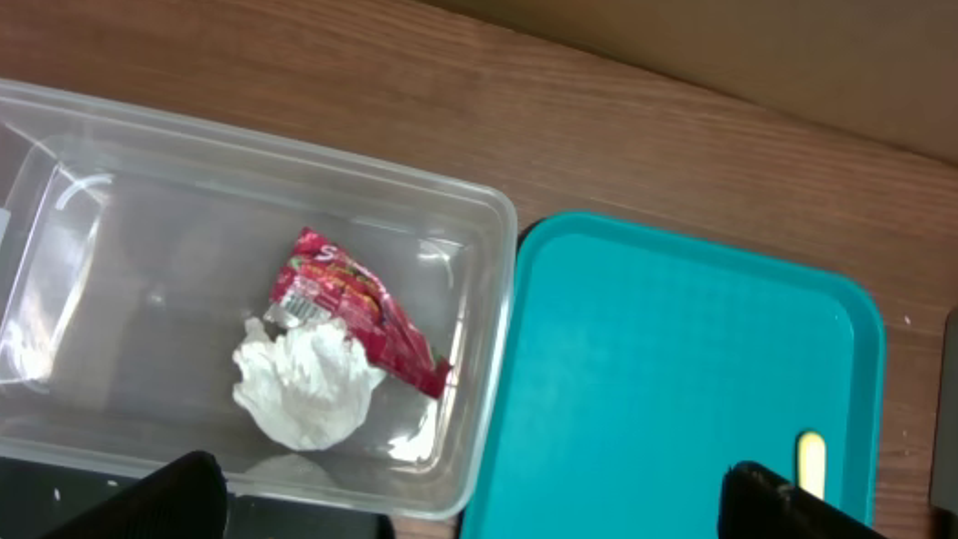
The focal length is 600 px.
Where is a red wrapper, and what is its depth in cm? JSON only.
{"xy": [324, 285], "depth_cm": 40.2}
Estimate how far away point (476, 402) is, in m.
0.33
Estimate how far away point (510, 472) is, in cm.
41.9
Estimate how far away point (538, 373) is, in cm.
43.3
